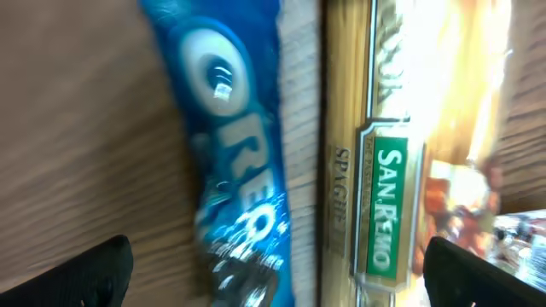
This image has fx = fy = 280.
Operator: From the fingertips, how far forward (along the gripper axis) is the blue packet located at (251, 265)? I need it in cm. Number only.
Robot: 1.4
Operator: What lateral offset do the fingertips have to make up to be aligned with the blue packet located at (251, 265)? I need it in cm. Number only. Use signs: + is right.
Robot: -0.9
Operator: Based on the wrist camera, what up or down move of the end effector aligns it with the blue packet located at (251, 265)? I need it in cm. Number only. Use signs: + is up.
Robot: -2.2
